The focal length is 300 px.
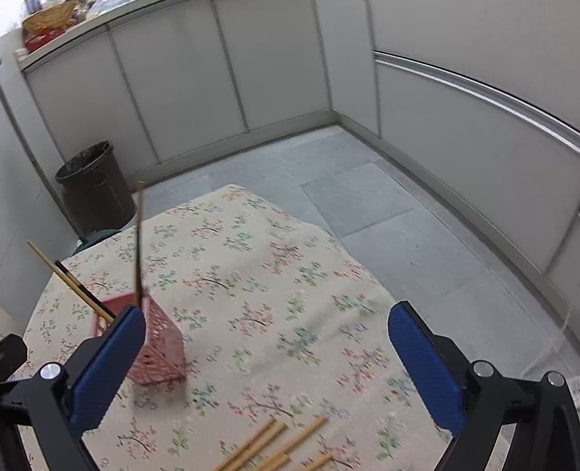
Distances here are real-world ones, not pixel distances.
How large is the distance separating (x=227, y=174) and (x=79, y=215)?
624 mm

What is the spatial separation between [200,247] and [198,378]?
22.1cm

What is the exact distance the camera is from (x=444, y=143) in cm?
71.0

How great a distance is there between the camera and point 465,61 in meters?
0.503

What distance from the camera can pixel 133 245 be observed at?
1.648 feet

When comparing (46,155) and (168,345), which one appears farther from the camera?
(46,155)

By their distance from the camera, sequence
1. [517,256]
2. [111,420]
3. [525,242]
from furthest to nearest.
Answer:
[517,256] > [525,242] > [111,420]

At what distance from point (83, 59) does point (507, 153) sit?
4.492 feet

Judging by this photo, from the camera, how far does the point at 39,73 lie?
0.729 metres

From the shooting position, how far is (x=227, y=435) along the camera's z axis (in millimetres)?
262

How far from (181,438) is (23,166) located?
997 mm

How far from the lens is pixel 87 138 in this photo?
3.227 feet

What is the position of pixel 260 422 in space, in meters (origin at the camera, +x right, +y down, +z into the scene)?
(-0.027, 0.197, 0.270)

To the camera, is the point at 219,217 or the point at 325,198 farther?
the point at 325,198

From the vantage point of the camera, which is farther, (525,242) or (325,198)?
(325,198)

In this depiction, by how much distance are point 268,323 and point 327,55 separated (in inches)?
45.35

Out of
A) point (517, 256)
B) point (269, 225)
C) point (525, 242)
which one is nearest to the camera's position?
point (269, 225)

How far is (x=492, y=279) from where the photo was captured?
0.623 m

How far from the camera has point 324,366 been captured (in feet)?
1.018

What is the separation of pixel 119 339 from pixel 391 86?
0.958m

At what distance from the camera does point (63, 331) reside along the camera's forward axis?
379mm

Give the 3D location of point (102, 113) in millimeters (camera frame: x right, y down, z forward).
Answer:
(-739, -484, 951)

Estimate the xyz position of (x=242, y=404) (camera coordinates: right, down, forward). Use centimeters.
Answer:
(-4.9, 18.5, 28.8)
